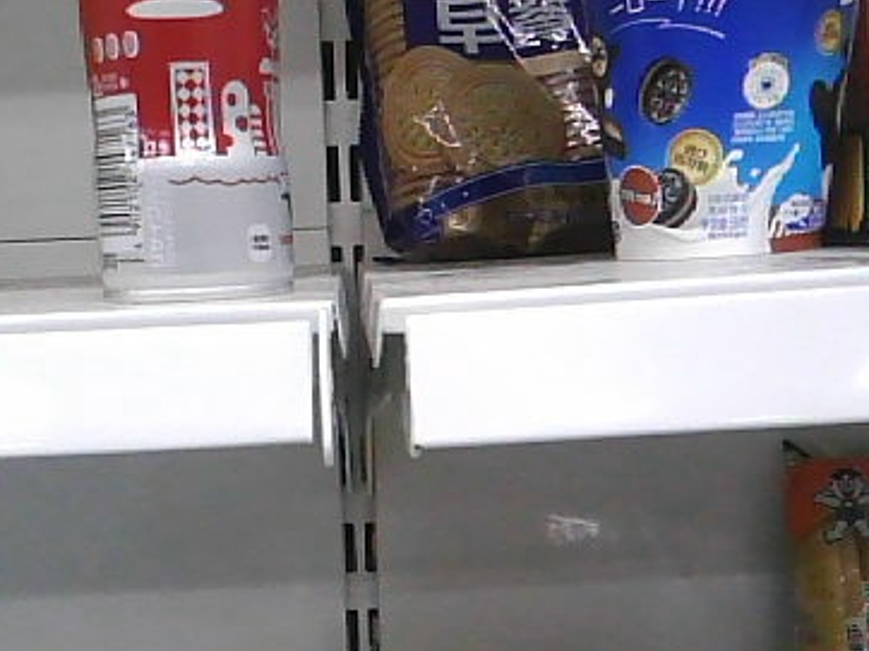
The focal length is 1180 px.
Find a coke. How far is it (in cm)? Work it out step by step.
Location: (186, 123)
Edge pixels: (95, 129), (274, 118)
Apparent span = √((274 − 95)² + (129 − 118)²) = 179 px
Actual span ≈ 4.9 cm
Depth = focal length × actual span / apparent span = 1180 × 4.9 / 179 = 32.3 cm
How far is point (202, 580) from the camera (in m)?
0.638
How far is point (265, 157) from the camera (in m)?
0.324
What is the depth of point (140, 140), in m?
0.312
